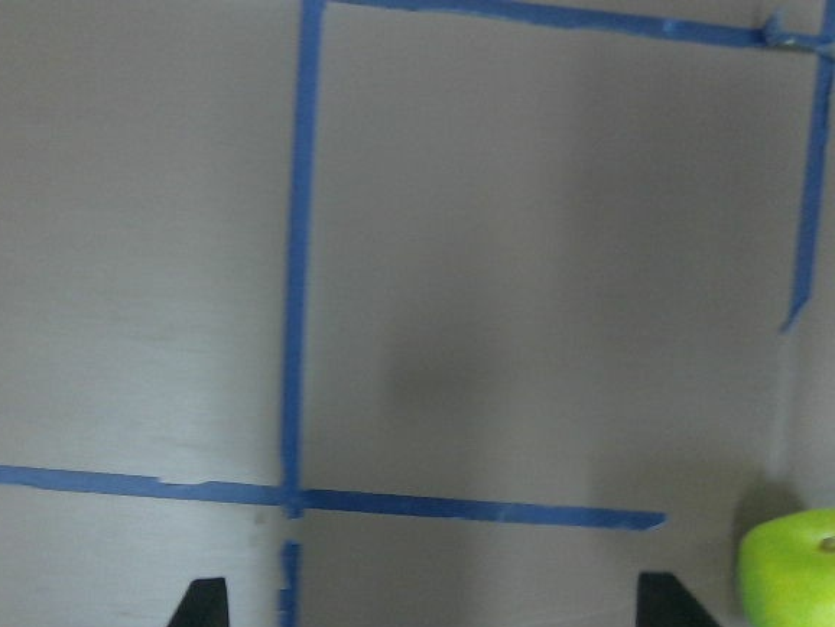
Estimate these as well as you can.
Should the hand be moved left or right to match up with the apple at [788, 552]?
Right, that's it.
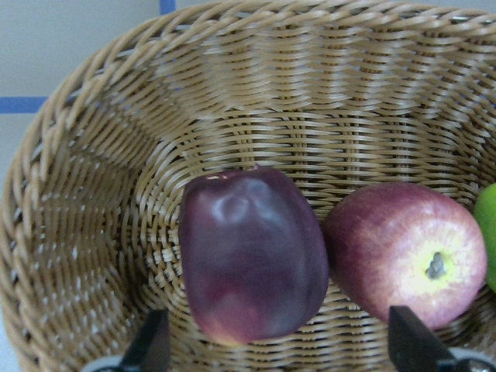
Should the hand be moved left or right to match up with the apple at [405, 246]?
Right, that's it.
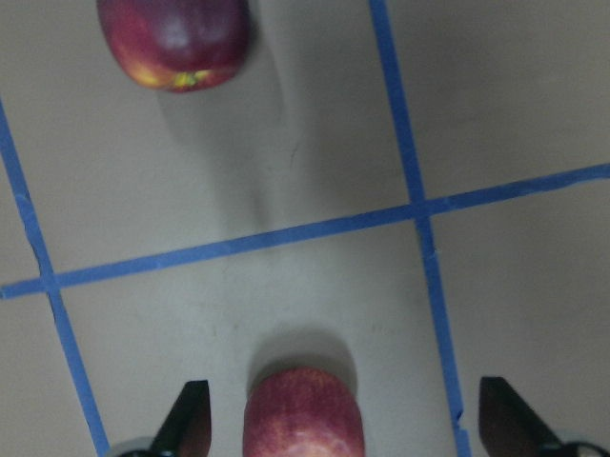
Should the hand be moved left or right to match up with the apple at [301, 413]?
Left, that's it.
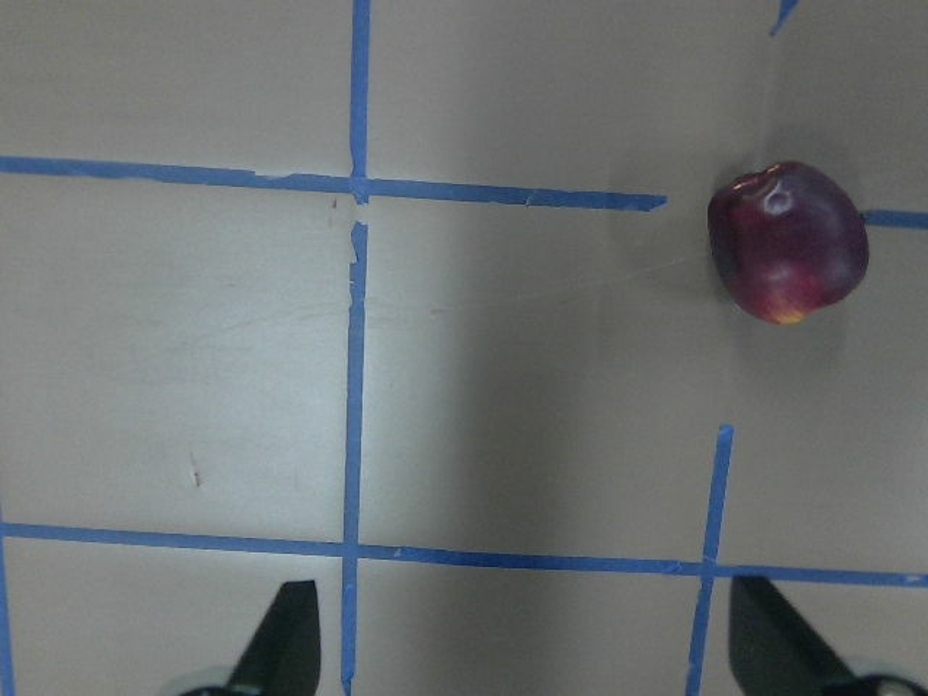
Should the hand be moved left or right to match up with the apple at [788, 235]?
Right, that's it.
